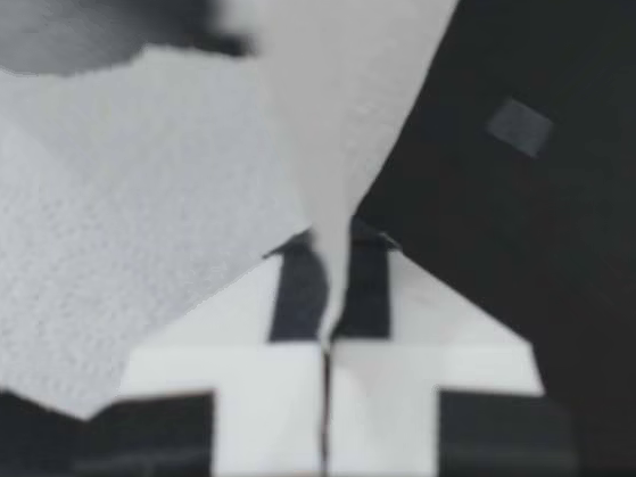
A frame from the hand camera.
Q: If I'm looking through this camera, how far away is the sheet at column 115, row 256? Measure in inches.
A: 8.9 in
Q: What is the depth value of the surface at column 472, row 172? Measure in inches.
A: 10.2 in
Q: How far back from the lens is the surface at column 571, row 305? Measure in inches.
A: 9.5 in
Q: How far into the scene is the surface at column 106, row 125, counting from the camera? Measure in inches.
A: 9.6 in
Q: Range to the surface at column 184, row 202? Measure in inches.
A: 9.3 in
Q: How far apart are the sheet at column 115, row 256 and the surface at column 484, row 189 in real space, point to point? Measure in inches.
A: 5.0 in
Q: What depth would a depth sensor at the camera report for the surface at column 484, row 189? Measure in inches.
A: 10.1 in
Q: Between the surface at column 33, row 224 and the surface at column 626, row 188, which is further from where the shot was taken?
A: the surface at column 626, row 188
